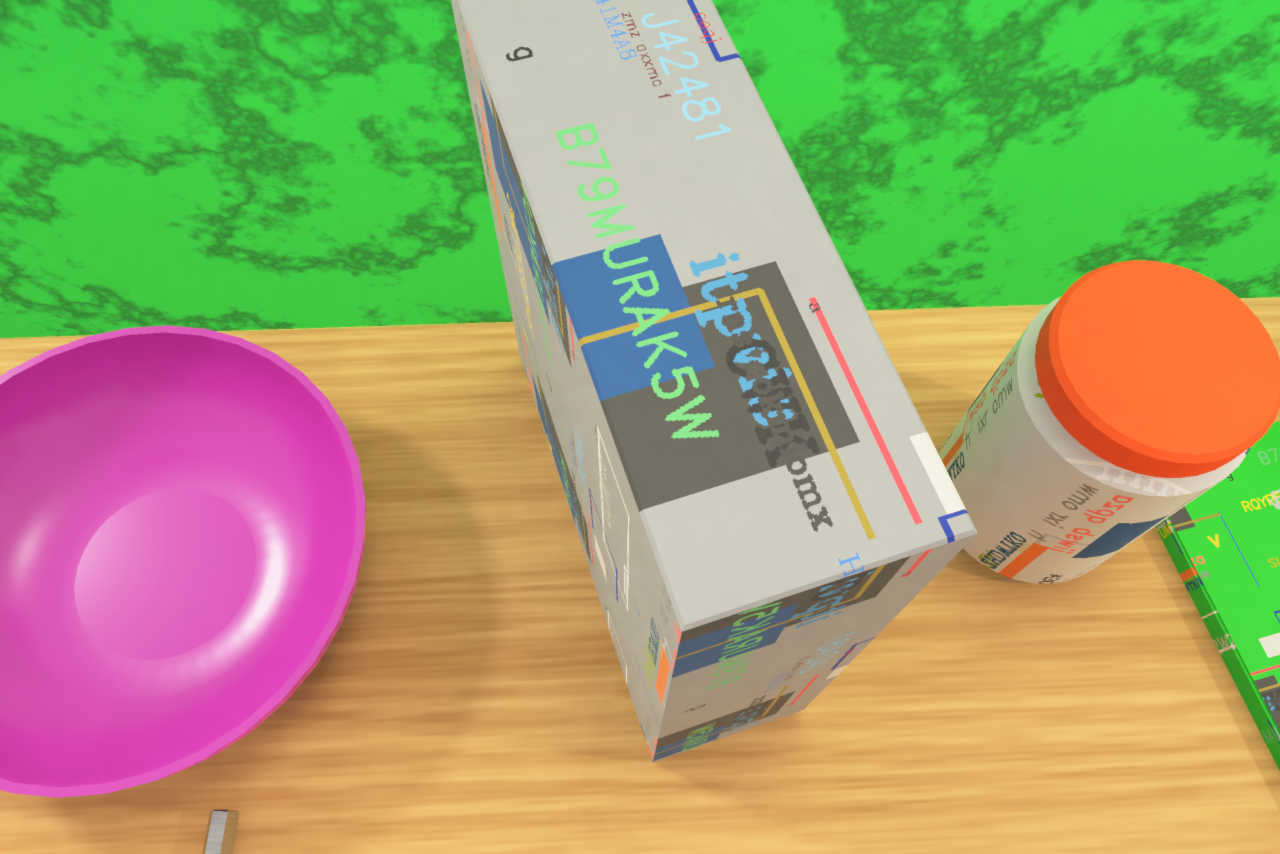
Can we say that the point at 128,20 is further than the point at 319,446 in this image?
Yes

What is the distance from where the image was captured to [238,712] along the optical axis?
34.2cm

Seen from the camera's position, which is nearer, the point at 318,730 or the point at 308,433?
the point at 318,730

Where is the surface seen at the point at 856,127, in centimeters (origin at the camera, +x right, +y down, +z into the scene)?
(13.9, -19.2, 64.4)

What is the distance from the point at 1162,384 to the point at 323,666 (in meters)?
0.29

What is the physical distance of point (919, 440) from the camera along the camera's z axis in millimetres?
191

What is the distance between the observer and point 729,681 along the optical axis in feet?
0.80

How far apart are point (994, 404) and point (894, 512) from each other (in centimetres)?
16.3

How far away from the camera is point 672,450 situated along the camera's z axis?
7.47 inches

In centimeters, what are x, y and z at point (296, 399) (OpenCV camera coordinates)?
(-12.9, -1.0, 37.9)

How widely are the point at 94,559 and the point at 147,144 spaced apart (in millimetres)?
351

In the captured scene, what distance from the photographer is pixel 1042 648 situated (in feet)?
1.23

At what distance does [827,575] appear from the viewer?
18.0 cm

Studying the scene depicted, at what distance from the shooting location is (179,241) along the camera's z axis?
72.0 cm

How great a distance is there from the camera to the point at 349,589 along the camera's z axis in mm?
336

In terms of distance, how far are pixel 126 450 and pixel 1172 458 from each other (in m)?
0.37

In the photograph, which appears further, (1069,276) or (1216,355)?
(1069,276)

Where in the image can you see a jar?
[1110,418]
